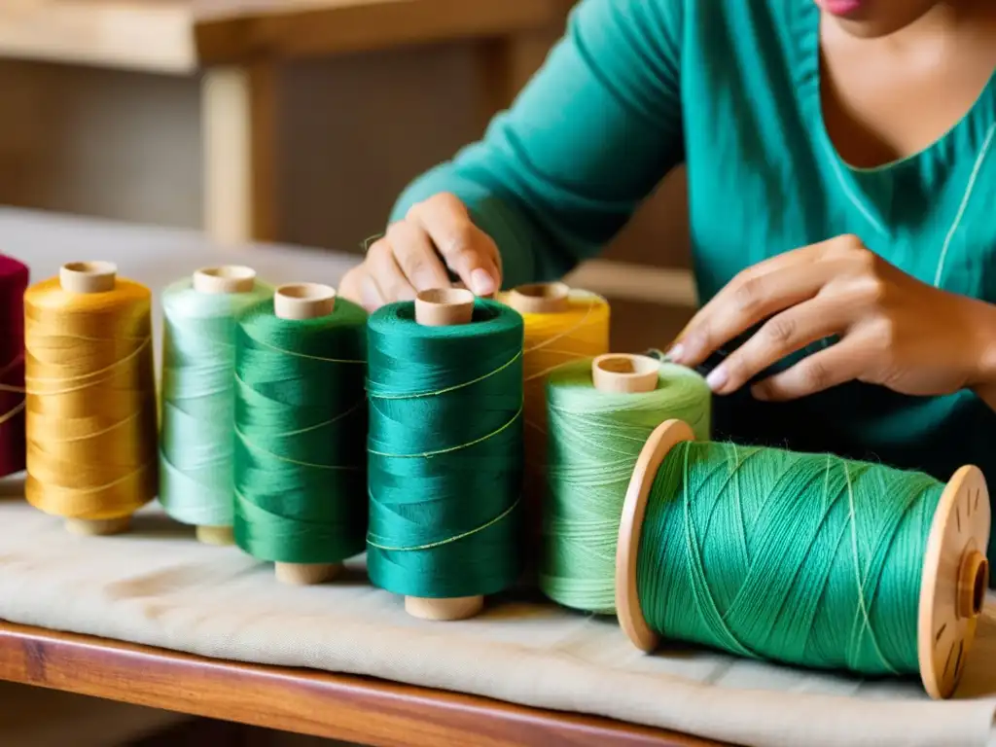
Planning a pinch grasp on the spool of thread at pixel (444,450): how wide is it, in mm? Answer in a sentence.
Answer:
That'd be about 75mm.
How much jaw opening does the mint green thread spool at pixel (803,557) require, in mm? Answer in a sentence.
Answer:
It's about 98mm across.
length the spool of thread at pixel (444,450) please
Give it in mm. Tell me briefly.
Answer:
Somewhere around 162mm.
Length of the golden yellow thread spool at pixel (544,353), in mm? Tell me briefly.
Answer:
Approximately 149mm.
